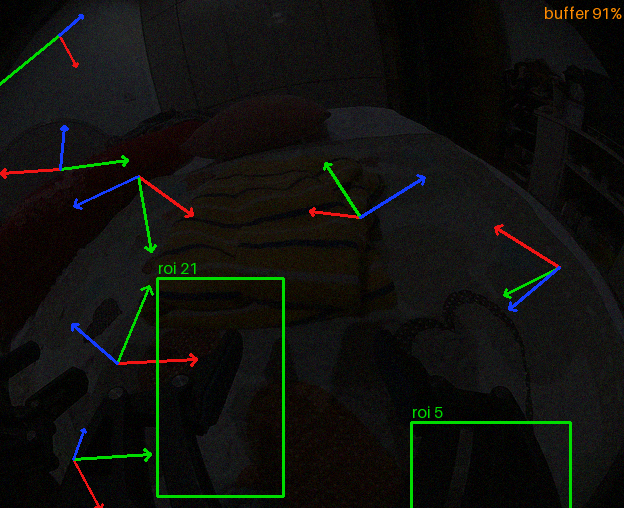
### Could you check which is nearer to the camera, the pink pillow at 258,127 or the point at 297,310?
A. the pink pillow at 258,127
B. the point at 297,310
B.

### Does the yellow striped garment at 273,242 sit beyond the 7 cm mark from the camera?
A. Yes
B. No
A.

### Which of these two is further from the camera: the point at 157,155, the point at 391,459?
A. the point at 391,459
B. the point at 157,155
B.

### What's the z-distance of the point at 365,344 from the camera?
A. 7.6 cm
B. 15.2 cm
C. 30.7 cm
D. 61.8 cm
B.

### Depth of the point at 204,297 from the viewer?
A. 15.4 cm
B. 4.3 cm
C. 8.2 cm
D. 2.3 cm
A.

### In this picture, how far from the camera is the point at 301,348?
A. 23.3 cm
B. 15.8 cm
B.

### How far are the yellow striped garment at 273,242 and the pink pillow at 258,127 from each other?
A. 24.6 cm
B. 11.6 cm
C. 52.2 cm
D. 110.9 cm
C.

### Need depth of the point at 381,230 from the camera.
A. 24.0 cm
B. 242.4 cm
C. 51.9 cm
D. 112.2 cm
A.

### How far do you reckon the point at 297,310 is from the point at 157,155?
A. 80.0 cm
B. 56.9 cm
A.

